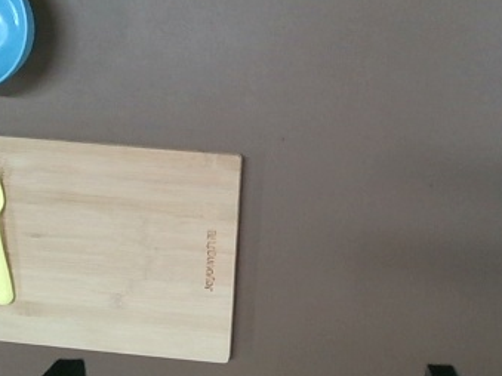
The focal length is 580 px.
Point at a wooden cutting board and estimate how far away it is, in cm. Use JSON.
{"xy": [120, 233], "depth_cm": 62.8}
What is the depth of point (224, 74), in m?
0.608
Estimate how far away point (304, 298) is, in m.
0.647
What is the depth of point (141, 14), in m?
0.600
